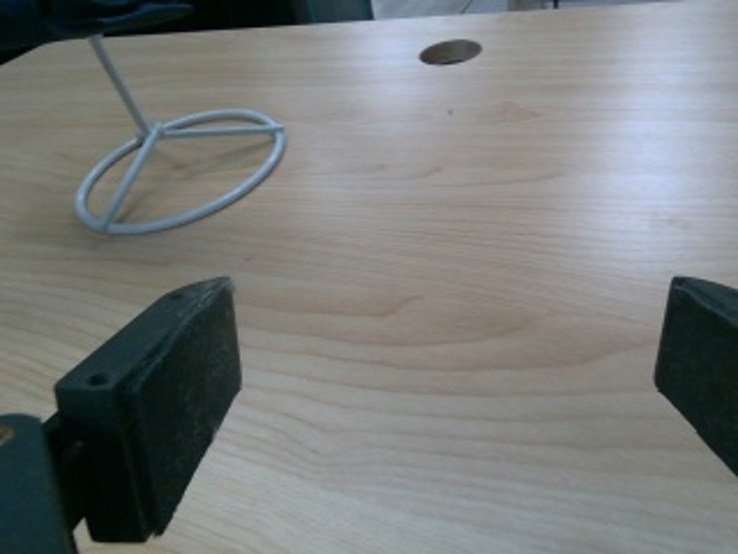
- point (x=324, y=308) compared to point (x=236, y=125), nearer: point (x=324, y=308)
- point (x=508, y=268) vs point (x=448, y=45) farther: point (x=448, y=45)
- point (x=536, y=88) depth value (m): 0.32
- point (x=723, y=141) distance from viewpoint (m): 0.24
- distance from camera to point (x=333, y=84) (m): 0.39
